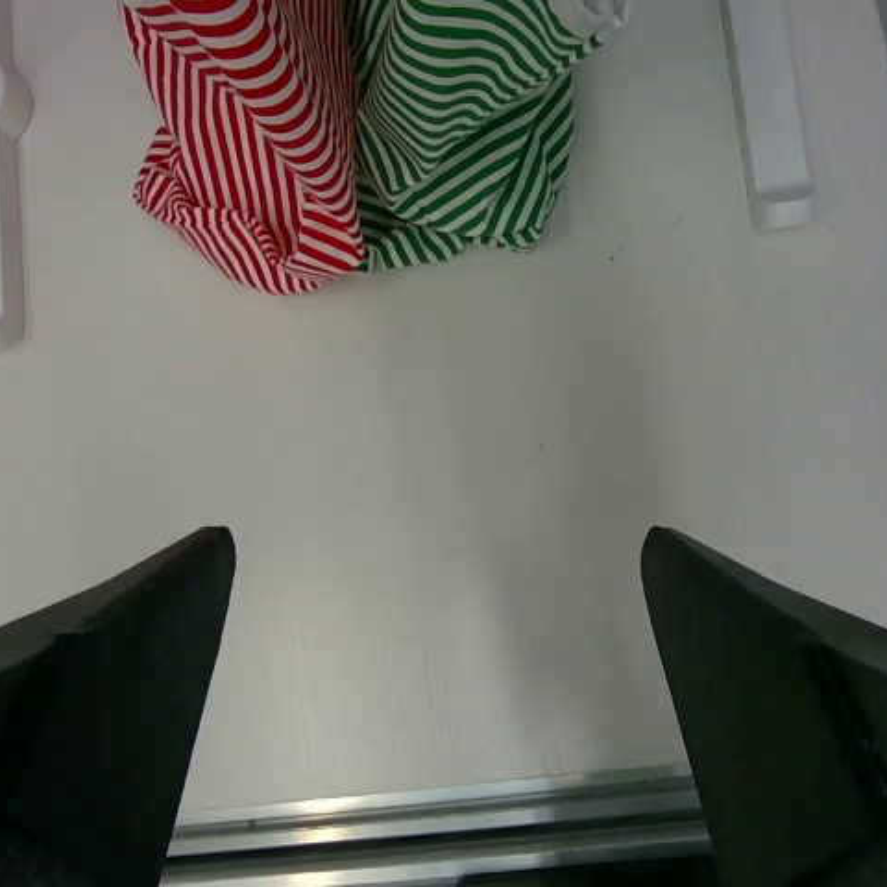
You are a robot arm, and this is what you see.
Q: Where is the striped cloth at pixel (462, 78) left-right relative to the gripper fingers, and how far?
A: Right: 1.0 cm
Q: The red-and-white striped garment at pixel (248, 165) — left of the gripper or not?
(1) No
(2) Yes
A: 2
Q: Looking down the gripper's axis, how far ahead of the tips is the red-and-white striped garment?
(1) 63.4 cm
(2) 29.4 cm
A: 2
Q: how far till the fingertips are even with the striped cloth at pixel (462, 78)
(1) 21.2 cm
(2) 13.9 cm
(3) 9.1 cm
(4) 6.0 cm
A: 1
